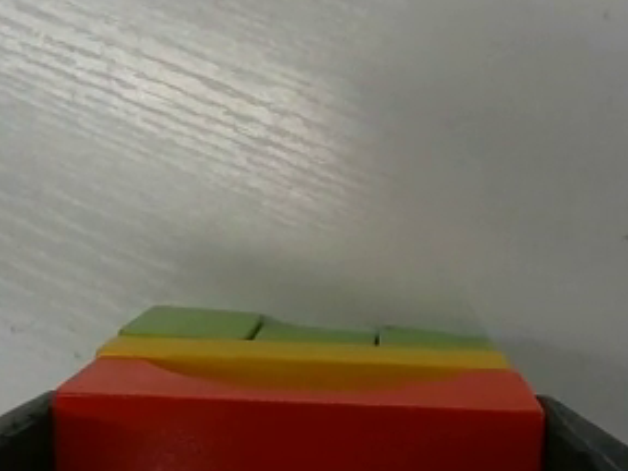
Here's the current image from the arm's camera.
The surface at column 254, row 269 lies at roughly 7.4 inches from the camera.
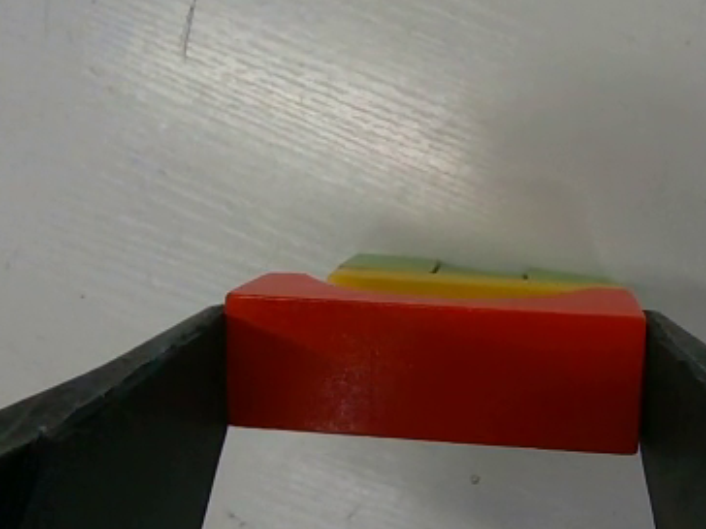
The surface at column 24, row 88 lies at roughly 9.6 inches from the camera.
